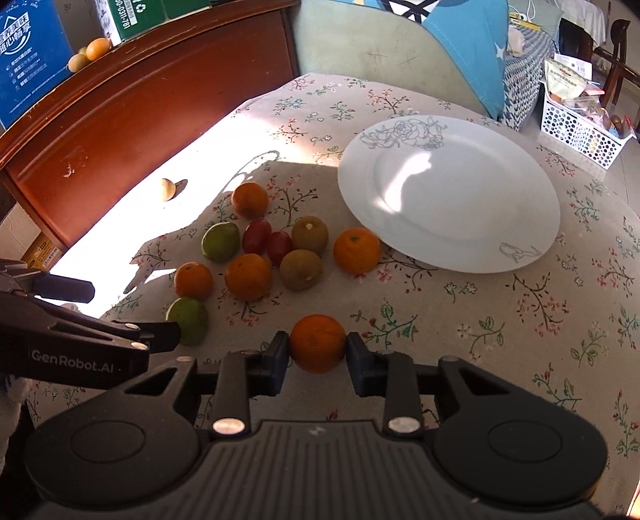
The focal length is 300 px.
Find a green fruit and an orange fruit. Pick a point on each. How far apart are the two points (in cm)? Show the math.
Green fruit: at (187, 313), depth ≈ 18.2 cm
Orange fruit: at (247, 277), depth ≈ 19.3 cm
Gap across the image ≈ 4.6 cm
Depth gap = 19.3 - 18.2 = 1.1 cm
Straight-line distance = √(gap across the image² + depth gap²) = √(4.6² + 1.1²) = 4.7 cm
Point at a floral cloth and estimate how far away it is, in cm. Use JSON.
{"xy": [554, 325], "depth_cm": 16.0}
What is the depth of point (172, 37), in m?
0.237
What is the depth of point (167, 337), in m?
0.154
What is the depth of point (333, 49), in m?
0.364
